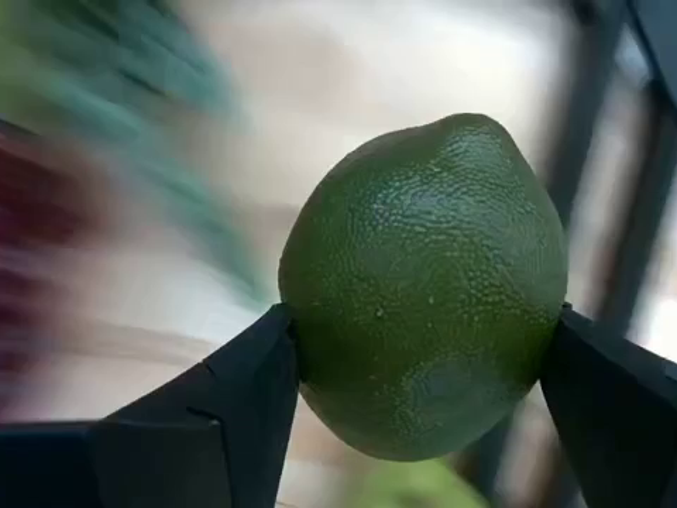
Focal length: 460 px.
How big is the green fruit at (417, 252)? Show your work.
Actual span: about 6.8 cm
Edge pixels: (388, 134), (465, 444)
Span in the image = sqrt((465 - 388)^2 + (444 - 134)^2) = 319 px
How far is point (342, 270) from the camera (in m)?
0.09
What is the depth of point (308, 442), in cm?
25.2
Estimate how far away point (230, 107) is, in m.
0.23
